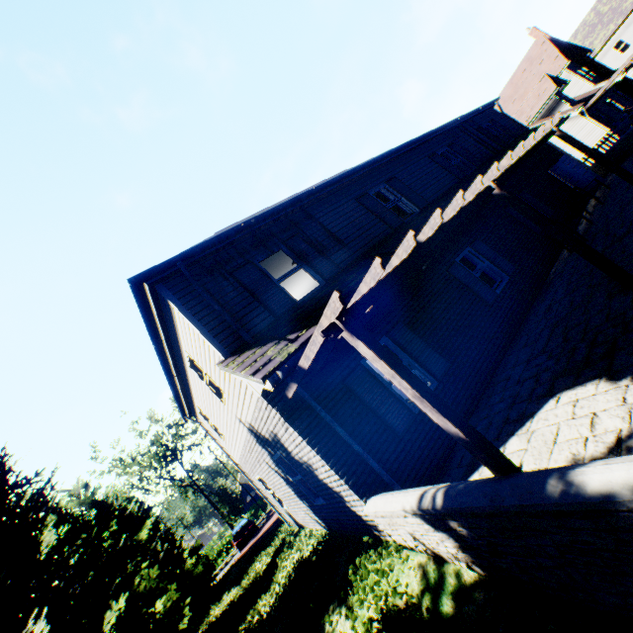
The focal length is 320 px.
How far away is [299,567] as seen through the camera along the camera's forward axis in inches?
347

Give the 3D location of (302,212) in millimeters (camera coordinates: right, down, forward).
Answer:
(-412, -3001, 9102)

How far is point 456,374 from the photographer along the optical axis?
745 centimetres

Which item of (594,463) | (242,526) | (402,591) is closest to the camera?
(594,463)

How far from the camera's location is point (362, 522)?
6230 mm

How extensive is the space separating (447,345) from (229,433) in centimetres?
771

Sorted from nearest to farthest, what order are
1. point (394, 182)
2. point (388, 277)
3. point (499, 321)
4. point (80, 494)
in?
point (388, 277)
point (499, 321)
point (394, 182)
point (80, 494)

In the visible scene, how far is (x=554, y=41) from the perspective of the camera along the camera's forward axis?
97.5ft

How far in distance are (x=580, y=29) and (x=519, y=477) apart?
2432 inches

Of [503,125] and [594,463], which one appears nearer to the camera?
[594,463]

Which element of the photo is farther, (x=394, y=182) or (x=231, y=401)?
(x=394, y=182)

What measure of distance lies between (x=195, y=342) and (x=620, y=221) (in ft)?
38.2

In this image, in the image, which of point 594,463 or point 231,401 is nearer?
point 594,463

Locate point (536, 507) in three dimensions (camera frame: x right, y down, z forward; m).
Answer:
(1.75, 1.52, 2.52)

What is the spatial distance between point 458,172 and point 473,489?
12690 mm

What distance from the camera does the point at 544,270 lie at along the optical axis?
10578mm

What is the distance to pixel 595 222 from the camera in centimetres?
1072

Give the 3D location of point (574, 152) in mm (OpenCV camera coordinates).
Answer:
(18037, -11459, 22156)

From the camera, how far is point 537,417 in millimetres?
4867

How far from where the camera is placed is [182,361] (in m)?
9.42

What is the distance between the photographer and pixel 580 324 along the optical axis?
6.03m

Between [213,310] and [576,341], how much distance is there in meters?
6.96

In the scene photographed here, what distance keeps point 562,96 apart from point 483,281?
2481 cm
